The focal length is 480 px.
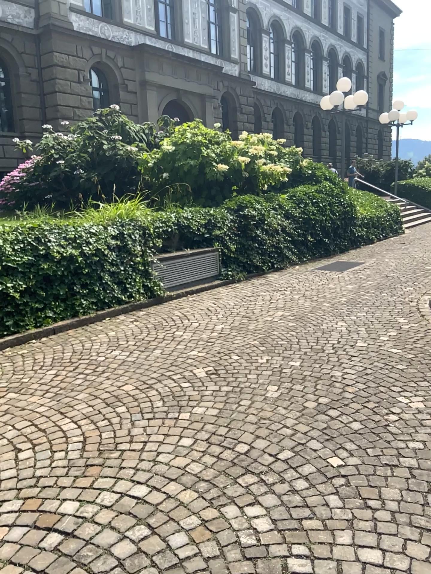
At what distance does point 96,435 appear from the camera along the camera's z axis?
120 inches

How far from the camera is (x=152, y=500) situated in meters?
2.39

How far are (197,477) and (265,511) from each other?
1.44ft

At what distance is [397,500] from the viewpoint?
2.34 metres

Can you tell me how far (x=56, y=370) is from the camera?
4.38 meters

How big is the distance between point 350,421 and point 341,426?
9 cm

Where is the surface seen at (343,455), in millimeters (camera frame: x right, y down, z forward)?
(739, 1001, 2736)

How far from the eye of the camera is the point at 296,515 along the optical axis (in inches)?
88.9

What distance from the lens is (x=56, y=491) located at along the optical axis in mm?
2475

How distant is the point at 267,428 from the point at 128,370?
65.6 inches

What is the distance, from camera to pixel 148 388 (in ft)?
12.6

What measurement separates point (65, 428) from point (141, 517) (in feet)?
3.60

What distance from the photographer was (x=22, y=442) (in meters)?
2.97

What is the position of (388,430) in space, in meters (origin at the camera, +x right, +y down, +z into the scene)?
(1.09, 0.94, 2.98)

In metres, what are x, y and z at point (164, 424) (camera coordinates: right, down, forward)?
(-0.34, 0.96, 3.19)

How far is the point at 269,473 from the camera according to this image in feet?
8.55
